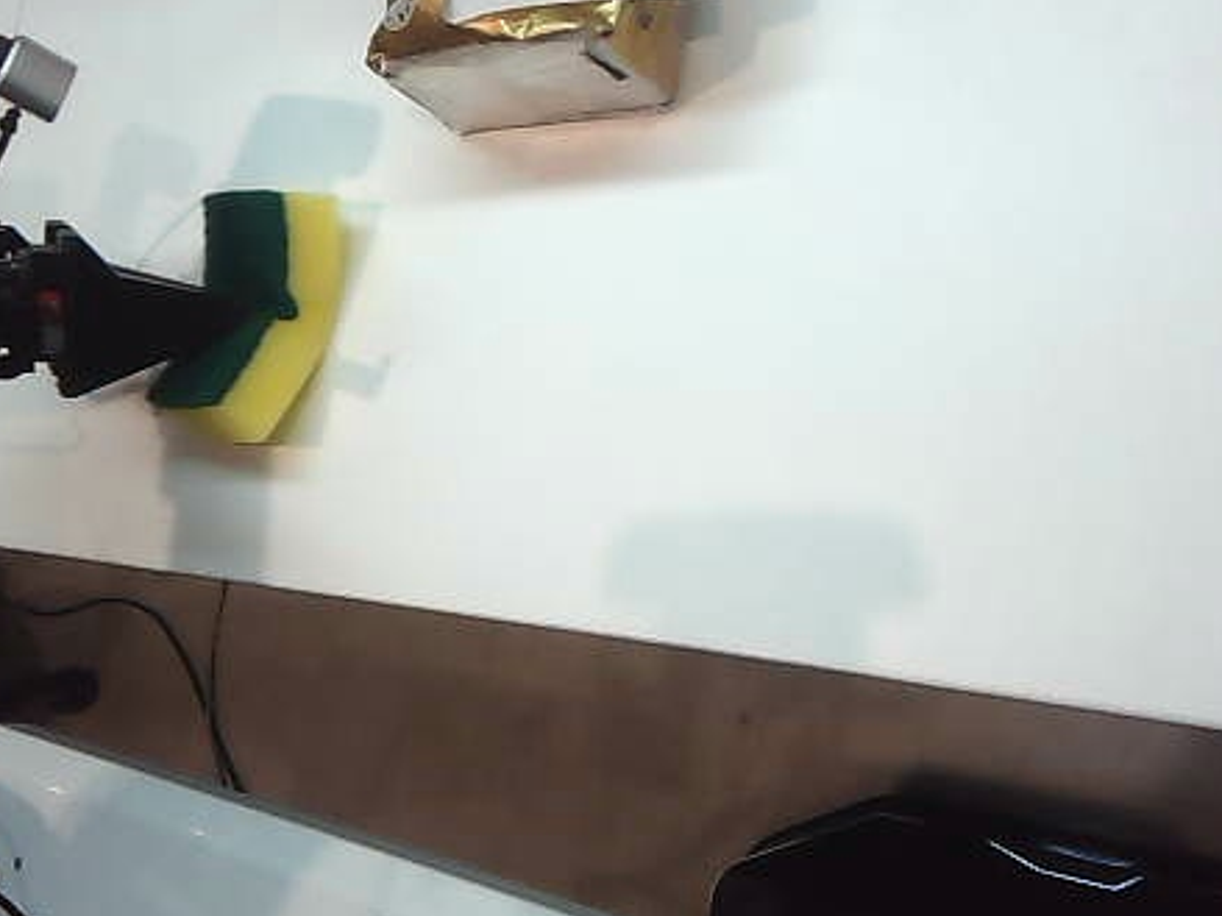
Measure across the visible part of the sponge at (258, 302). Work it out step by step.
True size: about 10.2 cm
Opposite edges: (220, 435), (290, 192)
Size in the image = sqrt((290 - 220)^2 + (435 - 192)^2) = 253 px
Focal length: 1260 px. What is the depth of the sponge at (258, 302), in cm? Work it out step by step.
Depth = focal length * true size / size in the image = 1260 * 10.2 / 253 = 50.8 cm
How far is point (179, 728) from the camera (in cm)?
176.9
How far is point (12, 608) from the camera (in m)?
2.08
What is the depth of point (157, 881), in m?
0.51
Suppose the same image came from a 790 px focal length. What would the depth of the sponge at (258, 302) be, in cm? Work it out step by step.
Depth = focal length * true size / size in the image = 790 * 10.2 / 253 = 31.8 cm
